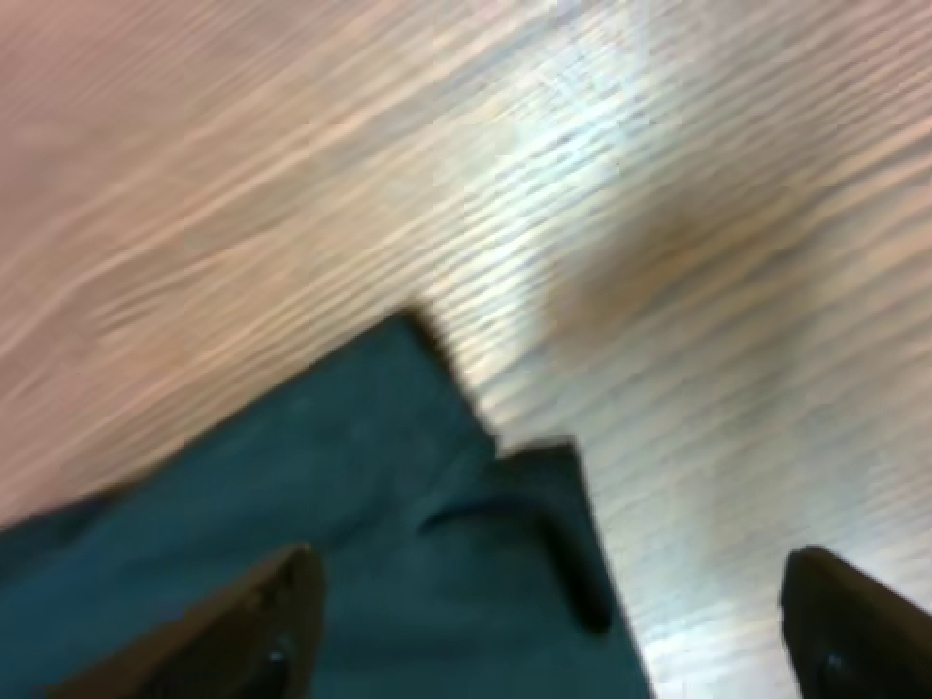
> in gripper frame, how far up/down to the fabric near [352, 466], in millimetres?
down: 69
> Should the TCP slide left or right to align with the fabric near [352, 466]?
left
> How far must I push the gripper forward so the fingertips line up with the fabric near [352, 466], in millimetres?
126
